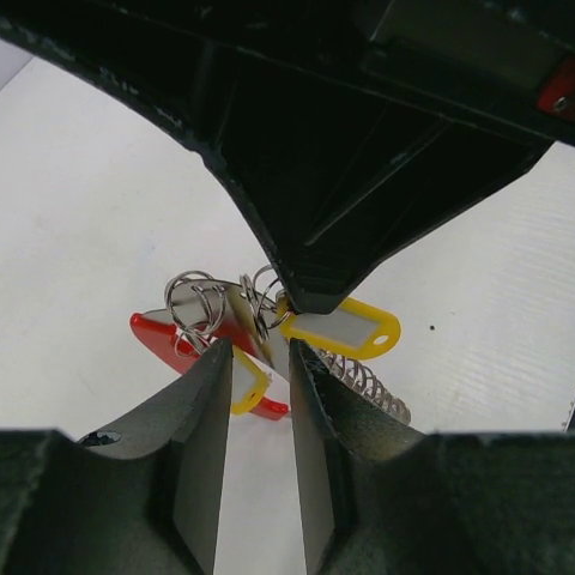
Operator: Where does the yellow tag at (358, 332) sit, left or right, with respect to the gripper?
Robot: Right
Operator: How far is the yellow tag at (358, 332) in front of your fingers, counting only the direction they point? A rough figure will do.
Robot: 1 centimeter
